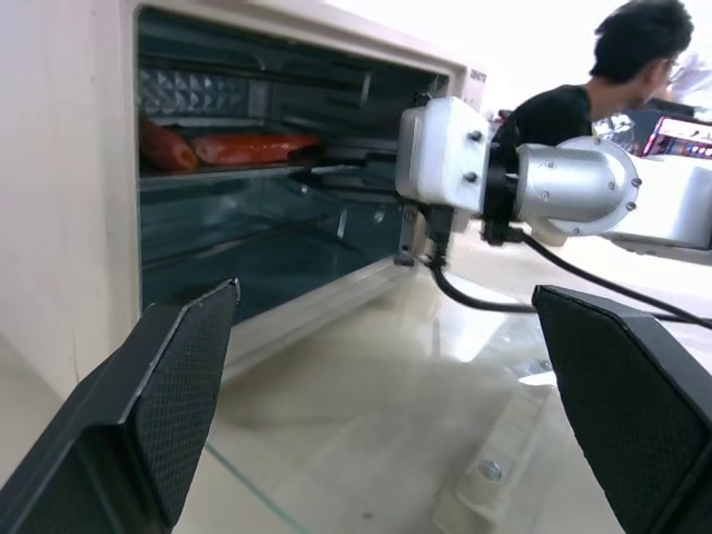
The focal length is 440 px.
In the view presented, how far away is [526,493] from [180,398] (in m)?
0.21

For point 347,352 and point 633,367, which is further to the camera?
point 347,352

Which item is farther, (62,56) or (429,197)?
(429,197)

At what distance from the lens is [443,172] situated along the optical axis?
0.21 m

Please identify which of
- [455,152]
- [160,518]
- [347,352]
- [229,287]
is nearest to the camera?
[160,518]

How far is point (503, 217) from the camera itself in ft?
0.84

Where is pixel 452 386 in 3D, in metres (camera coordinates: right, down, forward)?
(0.063, 0.077, 0.288)

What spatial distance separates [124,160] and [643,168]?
258 mm

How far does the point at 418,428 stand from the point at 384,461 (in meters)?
0.03

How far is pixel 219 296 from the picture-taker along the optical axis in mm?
89

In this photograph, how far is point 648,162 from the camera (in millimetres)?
242

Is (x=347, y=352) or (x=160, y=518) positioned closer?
(x=160, y=518)

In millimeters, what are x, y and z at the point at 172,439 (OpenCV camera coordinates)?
(-28, 26, 66)

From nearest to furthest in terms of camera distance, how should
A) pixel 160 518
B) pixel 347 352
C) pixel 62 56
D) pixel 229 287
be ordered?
pixel 160 518 → pixel 229 287 → pixel 62 56 → pixel 347 352

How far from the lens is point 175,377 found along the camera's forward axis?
67mm

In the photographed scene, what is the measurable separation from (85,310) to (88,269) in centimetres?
2.1

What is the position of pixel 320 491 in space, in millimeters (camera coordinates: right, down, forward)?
(-17, 106, 209)

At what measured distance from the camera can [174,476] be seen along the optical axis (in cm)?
6.6

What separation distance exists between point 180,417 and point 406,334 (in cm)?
27.5

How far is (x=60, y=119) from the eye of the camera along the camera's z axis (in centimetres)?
14.7

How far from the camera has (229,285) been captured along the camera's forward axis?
0.10 meters

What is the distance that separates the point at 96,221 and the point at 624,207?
25.8 cm

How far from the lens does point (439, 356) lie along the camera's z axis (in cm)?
31.5
